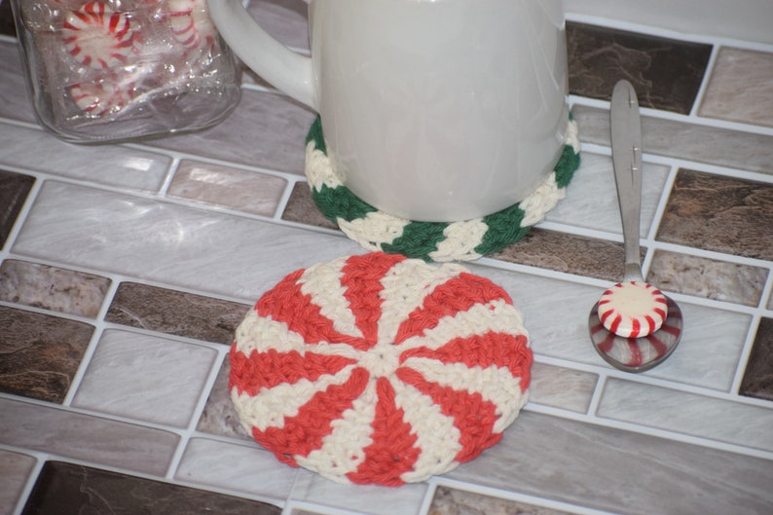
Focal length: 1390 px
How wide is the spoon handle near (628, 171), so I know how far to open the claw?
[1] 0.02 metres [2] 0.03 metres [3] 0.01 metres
3
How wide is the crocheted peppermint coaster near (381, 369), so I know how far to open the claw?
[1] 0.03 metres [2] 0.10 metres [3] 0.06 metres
2
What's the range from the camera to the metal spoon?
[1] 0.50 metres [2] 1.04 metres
1
